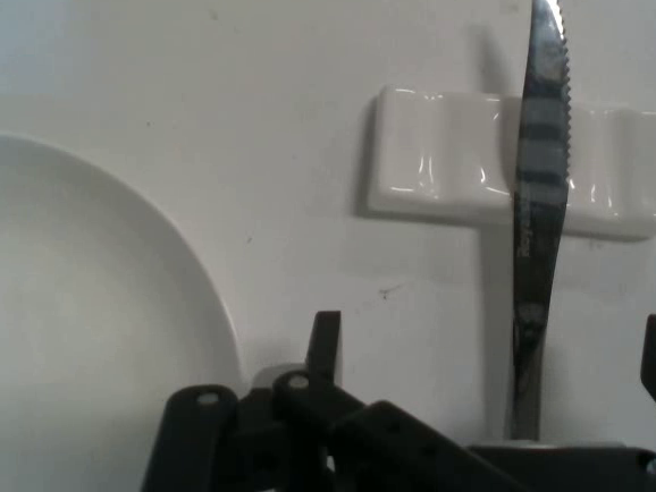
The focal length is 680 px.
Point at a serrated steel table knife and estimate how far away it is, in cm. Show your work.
Location: (543, 146)
Opposite edges: (513, 200), (565, 204)
Span in the image = sqrt((565 - 513)^2 + (204 - 200)^2) = 52 px
True span: about 1.7 cm
Depth = focal length * true span / span in the image = 680 * 1.7 / 52 = 22.2 cm
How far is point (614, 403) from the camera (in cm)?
22.6
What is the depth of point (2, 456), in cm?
20.9
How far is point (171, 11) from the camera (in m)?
0.242
